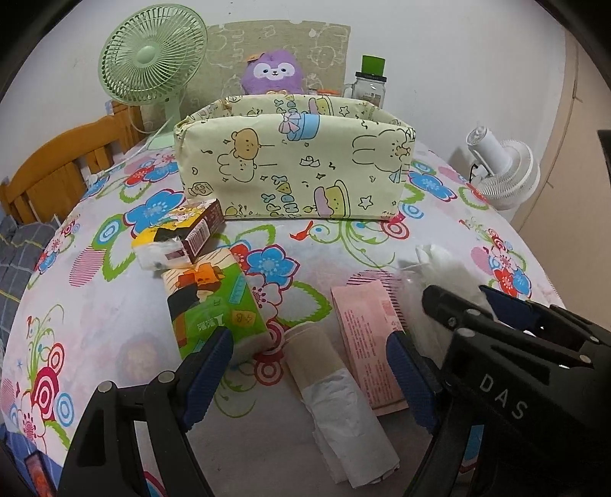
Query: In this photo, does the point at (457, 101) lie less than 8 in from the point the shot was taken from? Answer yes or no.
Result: no
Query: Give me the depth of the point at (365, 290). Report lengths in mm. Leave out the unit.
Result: 162
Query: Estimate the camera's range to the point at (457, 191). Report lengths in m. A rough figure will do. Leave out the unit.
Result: 0.30
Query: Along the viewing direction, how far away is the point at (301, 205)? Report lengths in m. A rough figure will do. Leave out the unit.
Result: 0.20
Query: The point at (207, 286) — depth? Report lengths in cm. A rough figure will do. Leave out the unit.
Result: 13
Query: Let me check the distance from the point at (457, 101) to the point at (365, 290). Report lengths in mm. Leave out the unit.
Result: 799
